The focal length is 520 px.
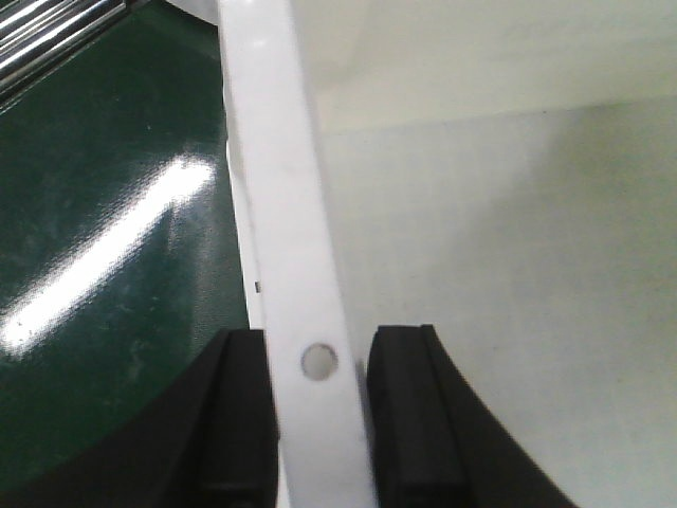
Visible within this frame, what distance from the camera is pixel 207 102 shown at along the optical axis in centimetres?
44.6

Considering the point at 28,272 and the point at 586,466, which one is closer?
the point at 586,466

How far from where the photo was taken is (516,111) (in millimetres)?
349

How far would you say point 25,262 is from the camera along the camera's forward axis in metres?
0.39

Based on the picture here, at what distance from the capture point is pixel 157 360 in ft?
1.23

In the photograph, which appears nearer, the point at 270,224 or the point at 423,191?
the point at 270,224

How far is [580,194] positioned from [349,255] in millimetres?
158

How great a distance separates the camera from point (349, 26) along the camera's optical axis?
22.9cm

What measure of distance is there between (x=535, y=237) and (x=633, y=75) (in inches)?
4.52

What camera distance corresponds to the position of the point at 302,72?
11.3 cm

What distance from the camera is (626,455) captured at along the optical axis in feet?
1.00

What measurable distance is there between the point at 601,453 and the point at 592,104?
8.76 inches

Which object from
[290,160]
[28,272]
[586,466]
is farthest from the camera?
[28,272]

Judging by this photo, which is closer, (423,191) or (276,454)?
(276,454)

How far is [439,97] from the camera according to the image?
12.21 inches

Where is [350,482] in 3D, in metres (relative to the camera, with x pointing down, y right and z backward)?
(0.041, 0.004, -0.085)

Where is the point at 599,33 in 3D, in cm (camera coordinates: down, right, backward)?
(-10.1, 14.2, -27.2)

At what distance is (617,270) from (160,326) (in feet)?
1.03

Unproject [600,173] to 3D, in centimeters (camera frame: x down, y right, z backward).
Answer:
(-3.7, 18.4, -35.0)

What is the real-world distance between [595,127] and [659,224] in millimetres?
77

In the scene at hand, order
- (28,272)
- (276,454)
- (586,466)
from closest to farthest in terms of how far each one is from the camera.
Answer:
(276,454)
(586,466)
(28,272)

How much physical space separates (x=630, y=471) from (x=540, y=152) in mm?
199

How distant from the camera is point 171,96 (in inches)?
17.63
